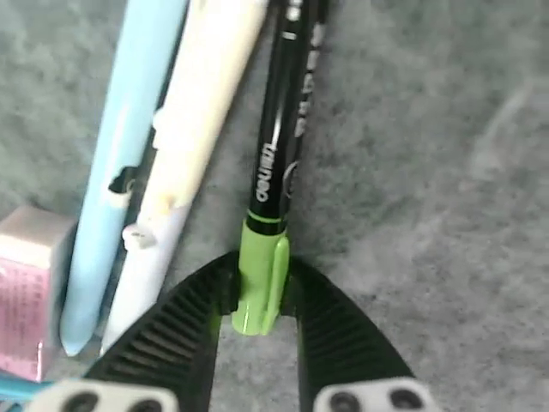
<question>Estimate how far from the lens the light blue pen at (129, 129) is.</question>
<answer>about 9.4 cm</answer>
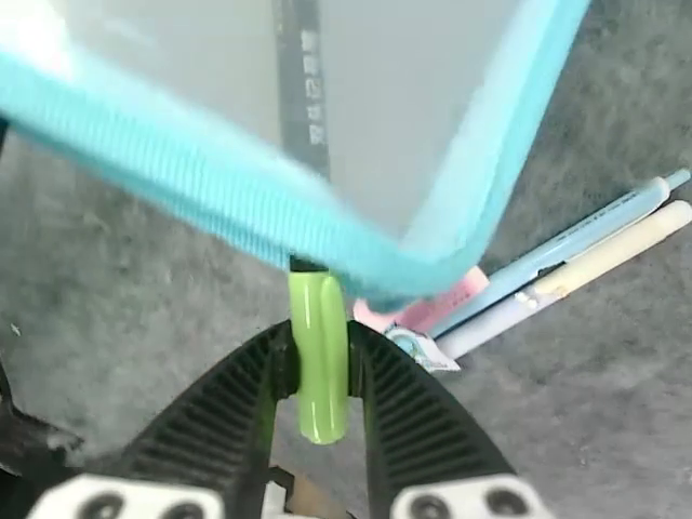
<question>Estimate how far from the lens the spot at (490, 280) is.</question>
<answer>about 22.1 cm</answer>
